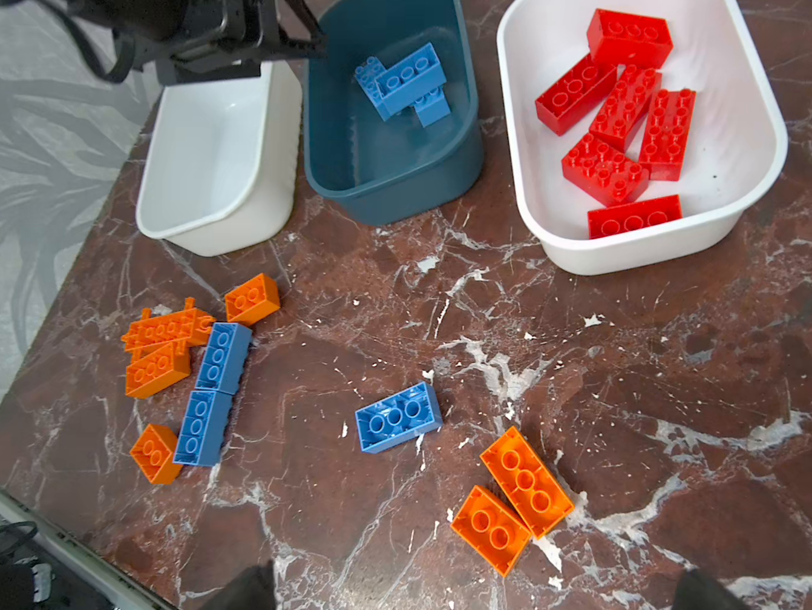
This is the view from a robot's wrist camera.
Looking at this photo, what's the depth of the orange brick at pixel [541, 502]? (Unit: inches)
about 10.9 inches
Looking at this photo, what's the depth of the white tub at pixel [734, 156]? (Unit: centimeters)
about 29.8 centimeters
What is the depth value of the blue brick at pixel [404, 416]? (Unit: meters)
about 0.323 meters
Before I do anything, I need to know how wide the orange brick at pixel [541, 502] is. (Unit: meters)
about 0.032 meters
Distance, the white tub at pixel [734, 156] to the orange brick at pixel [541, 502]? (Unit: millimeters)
about 272 millimeters
